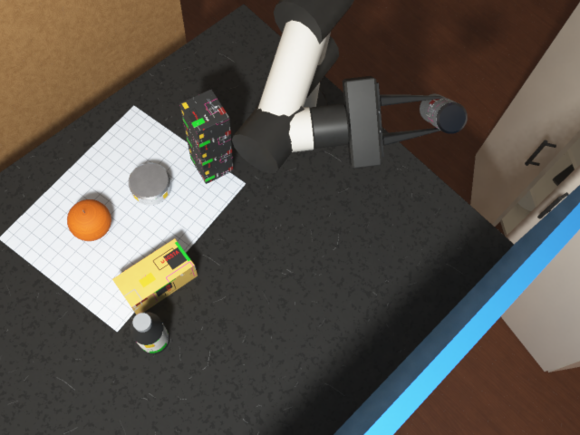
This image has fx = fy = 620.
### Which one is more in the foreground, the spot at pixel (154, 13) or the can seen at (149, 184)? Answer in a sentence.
Checking the spot at pixel (154, 13) against the can seen at (149, 184), the one with less depth is the can seen at (149, 184).

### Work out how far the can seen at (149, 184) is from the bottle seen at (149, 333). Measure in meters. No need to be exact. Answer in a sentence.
distance from the can seen at (149, 184) to the bottle seen at (149, 333) is roughly 0.34 m

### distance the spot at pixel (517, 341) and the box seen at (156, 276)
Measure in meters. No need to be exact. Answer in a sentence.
The direct distance between the spot at pixel (517, 341) and the box seen at (156, 276) works out to 1.41 m.

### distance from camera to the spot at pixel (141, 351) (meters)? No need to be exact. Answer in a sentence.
The spot at pixel (141, 351) sits 1.18 m from the camera.

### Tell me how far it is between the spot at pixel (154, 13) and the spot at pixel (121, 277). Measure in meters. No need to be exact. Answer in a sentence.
The straight-line distance between the spot at pixel (154, 13) and the spot at pixel (121, 277) is 0.92 m.

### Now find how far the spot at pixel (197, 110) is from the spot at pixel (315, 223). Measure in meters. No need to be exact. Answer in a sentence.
The direct distance between the spot at pixel (315, 223) and the spot at pixel (197, 110) works out to 0.34 m.

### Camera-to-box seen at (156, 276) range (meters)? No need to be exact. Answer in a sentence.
The depth of the box seen at (156, 276) is 1.16 m.

